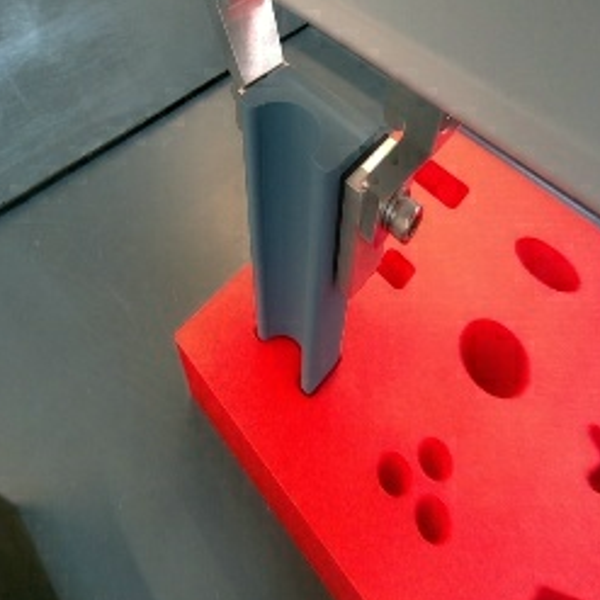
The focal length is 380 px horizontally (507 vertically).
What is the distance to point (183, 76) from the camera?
361mm

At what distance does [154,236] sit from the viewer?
0.942ft

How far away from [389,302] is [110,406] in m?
0.171

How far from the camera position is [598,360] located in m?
0.199

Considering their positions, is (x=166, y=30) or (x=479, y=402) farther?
(x=166, y=30)

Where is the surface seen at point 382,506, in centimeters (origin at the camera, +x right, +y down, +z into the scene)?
(3.5, 6.6, 16.0)

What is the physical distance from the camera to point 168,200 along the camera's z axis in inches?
12.01

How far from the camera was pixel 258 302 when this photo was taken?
0.175 meters

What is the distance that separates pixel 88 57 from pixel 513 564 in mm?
390

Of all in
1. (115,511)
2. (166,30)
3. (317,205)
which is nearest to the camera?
(317,205)

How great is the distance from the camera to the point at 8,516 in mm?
183

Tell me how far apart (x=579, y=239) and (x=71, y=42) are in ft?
1.294

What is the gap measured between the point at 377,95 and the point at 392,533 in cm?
32.8

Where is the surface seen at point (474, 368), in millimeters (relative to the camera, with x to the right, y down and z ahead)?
(103, 30, 224)

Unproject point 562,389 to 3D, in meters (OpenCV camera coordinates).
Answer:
(0.131, 0.034, 0.190)

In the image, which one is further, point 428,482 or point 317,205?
point 428,482

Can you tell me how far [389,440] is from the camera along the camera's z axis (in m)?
0.173

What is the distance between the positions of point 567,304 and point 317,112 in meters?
0.181

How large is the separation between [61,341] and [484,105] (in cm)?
26.3

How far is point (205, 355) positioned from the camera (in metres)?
0.188

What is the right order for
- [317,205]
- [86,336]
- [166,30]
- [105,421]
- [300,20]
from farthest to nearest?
[300,20] > [166,30] > [86,336] > [105,421] > [317,205]

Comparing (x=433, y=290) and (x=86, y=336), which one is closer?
(x=433, y=290)

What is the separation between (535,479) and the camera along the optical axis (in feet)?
0.555
